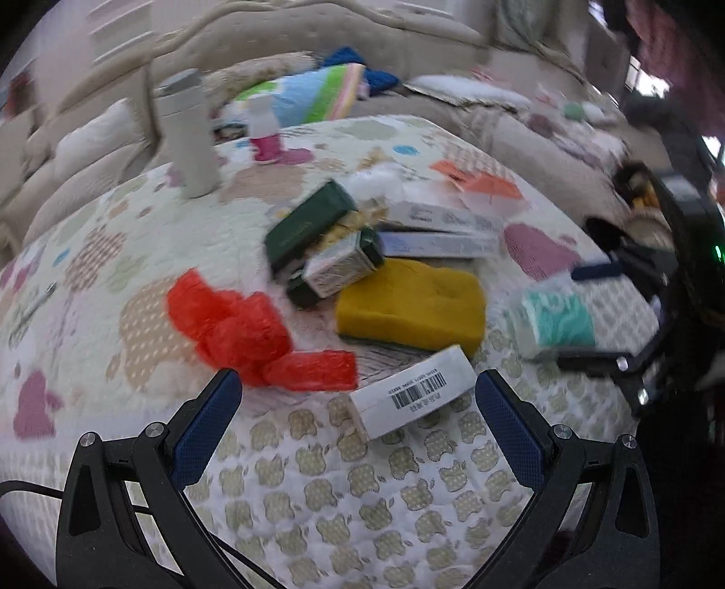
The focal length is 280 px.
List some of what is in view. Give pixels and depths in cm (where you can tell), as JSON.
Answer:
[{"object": "yellow sponge", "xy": [413, 309], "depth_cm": 17.2}, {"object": "striped cloth", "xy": [308, 94], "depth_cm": 80.1}, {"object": "beige sofa", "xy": [90, 150]}, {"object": "white barcode box", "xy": [413, 397], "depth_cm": 13.6}, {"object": "small pink-based bottle", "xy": [265, 130], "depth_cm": 32.3}, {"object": "quilted round table", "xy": [317, 489], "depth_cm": 12.8}]

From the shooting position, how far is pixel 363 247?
0.559 ft

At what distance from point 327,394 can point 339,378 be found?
0.033m

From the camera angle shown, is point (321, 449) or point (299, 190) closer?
point (321, 449)

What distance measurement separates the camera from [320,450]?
0.143m

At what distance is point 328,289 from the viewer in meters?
0.191

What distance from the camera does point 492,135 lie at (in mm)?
971

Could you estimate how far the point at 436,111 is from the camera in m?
1.037

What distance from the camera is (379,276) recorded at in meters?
0.189

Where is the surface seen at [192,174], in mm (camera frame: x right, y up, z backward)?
(-211, 155, -284)

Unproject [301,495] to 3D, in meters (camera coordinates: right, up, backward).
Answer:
(-0.032, -0.112, -0.125)

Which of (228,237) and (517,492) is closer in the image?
(517,492)

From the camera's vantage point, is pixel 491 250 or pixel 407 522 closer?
pixel 407 522

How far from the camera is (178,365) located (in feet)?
0.560

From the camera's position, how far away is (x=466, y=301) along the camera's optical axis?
179mm

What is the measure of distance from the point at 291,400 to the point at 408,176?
0.302m

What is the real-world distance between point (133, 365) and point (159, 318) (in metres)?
0.048

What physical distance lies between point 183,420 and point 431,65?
80.59 inches
